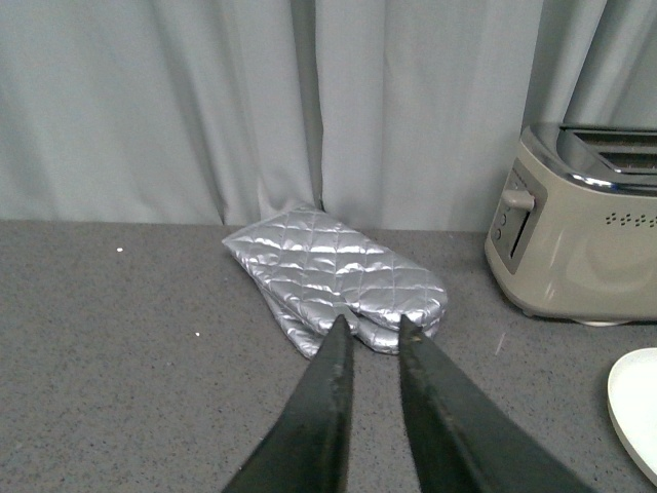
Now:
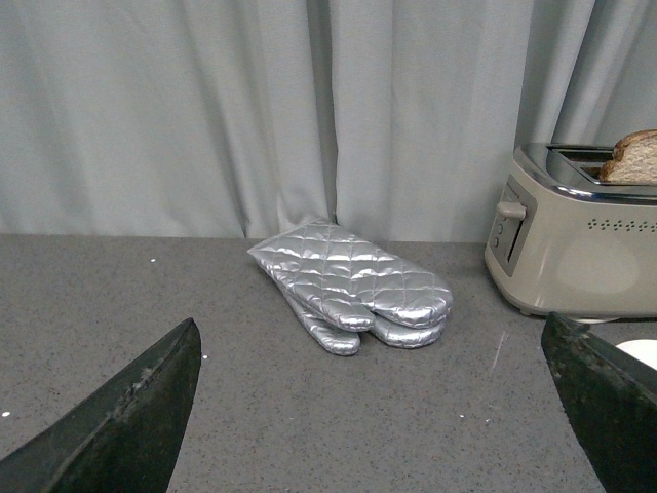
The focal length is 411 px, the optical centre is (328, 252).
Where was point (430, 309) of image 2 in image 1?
[422, 312]
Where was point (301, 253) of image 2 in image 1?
[281, 244]
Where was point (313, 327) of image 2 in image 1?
[291, 330]
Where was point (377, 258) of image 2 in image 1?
[365, 250]
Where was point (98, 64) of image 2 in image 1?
[44, 24]
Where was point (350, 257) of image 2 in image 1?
[336, 249]
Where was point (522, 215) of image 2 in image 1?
[529, 206]
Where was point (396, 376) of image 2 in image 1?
[382, 388]
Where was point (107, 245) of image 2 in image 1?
[70, 232]
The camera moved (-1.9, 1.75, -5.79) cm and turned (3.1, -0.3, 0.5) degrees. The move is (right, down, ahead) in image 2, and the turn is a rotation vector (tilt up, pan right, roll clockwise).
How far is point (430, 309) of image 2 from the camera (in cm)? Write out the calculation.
Same point in image 1: (422, 312)
Lens distortion: small
With the camera's turn undone = (422, 312) rotated by (-3.1, 0.3, -0.5) degrees = (426, 334)
Parallax in y = 334 - 309 = 25 px
Pixels from centre = 334 - 252 = 82 px
Depth = (focal length · move down - pixels from centre · move ahead) / parallax = (411 · 1.75 - 82 · (-5.79)) / 25 = (719.25 - (-474.78)) / 25 = 1194.03 / 25 = 47.8 cm
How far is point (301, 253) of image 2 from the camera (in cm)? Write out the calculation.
Same point in image 1: (281, 244)
Lens distortion: small
With the camera's turn undone = (281, 244) rotated by (-3.1, 0.3, -0.5) degrees = (283, 267)
Parallax in x = 283 - 301 = -18 px
Pixels from centre = 283 - 328 = -45 px
Depth = (focal length · move right - pixels from centre · move ahead) / parallax = (411 · (-1.9) - (-45) · (-5.79)) / (-18) = (-780.9 - 260.55) / (-18) = -1041.45 / (-18) = 57.9 cm
